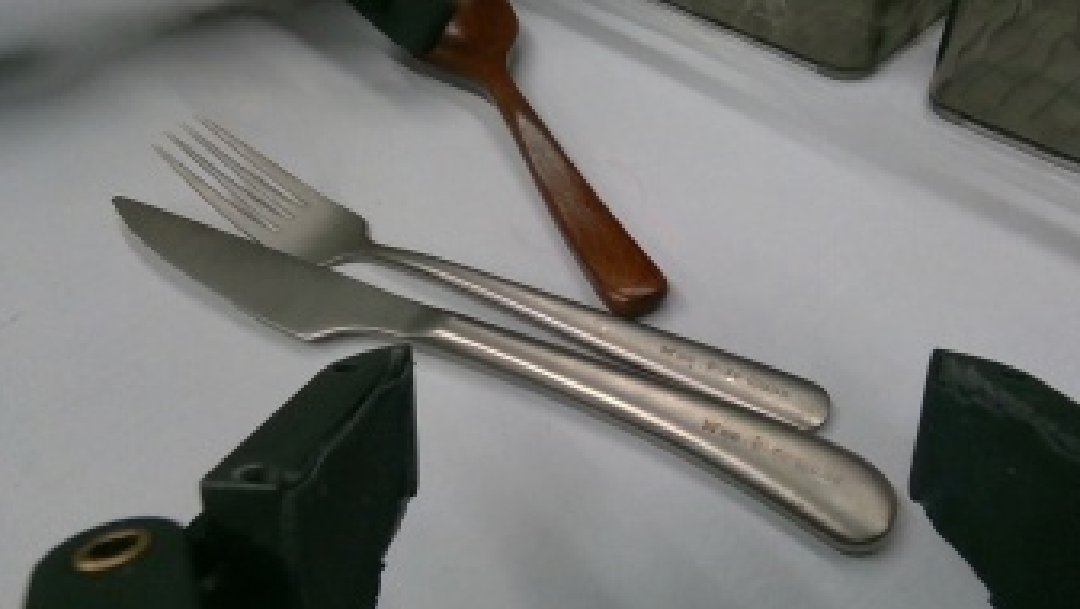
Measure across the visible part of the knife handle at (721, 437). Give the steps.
Actual span ≈ 9.0 cm
Endpoints: (505, 330), (890, 522)
Span in pixels = √((890 - 505)² + (522 - 330)²) = 430 px
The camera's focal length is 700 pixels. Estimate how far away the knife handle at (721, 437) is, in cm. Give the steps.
Distance = focal length × actual span / span in pixels = 700 × 9.0 / 430 = 14.7 cm
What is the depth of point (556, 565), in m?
0.13
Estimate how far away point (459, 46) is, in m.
0.23
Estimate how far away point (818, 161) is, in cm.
19.3
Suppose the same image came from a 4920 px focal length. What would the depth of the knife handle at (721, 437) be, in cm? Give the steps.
Distance = focal length × actual span / span in pixels = 4920 × 9.0 / 430 = 103.0 cm
